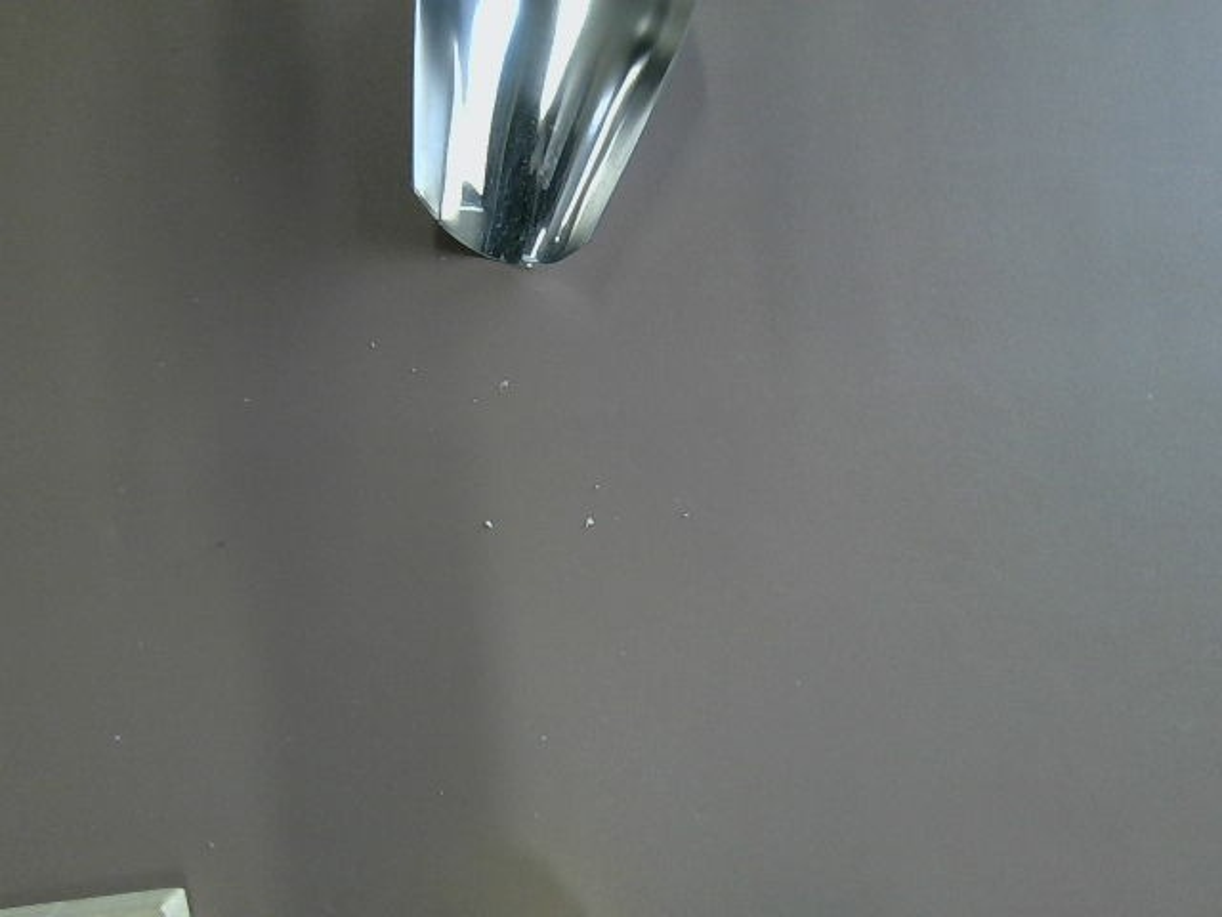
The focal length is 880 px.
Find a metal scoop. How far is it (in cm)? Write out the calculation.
Pixel: (537, 90)
Opposite edges: (415, 132), (640, 132)
Size in pixels = 640 - 415 = 225 px
True size: about 8.3 cm
Distance from the camera = focal length * true size / size in pixels = 880 * 8.3 / 225 = 32.5 cm
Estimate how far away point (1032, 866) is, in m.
0.346
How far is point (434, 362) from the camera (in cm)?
34.5
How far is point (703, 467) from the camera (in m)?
0.345
